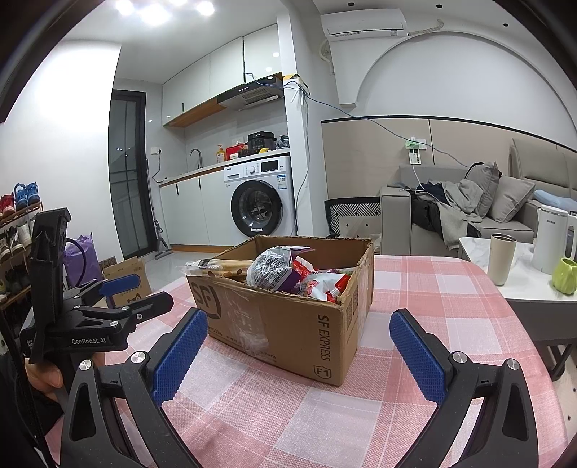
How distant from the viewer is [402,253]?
1308 millimetres

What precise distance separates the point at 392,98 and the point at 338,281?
220.5 centimetres

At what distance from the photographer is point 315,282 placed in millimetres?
200

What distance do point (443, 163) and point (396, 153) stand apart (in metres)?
0.457

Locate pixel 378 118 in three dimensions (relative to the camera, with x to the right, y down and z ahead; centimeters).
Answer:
(74.2, -122.8, 172.2)

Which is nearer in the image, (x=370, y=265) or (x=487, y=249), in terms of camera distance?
(x=370, y=265)

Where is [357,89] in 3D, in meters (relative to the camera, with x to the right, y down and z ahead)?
(0.560, -1.537, 1.660)

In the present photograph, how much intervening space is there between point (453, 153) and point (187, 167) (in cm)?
322.4

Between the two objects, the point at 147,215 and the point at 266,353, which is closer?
the point at 266,353

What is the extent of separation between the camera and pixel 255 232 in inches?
72.49

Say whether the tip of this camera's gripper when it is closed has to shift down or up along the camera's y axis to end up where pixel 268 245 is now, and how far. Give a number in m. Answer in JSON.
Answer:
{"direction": "up", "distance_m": 0.043}

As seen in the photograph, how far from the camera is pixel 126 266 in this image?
1159mm

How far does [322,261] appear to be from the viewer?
12.46 inches

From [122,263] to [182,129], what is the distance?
7.556 ft

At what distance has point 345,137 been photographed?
6.247 feet

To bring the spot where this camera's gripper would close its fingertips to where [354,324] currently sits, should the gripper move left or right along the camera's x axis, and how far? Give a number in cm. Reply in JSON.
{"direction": "right", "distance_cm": 5.1}

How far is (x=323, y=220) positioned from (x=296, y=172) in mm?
571

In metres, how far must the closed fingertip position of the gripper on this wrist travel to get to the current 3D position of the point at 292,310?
0.043

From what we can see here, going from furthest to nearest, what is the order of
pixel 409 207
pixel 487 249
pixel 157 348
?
1. pixel 409 207
2. pixel 487 249
3. pixel 157 348

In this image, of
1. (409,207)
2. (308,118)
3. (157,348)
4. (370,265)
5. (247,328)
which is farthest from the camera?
(308,118)

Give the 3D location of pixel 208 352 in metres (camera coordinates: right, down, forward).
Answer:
(-0.117, 0.133, 0.246)

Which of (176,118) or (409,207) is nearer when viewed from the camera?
(409,207)

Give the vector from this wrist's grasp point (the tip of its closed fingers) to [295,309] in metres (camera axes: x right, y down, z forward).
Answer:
(-0.004, 0.011, 0.039)

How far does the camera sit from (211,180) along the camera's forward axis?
78.76 inches

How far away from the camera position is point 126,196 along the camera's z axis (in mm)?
1946

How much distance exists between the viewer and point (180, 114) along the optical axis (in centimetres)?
203.8

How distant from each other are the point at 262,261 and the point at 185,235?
2580 millimetres
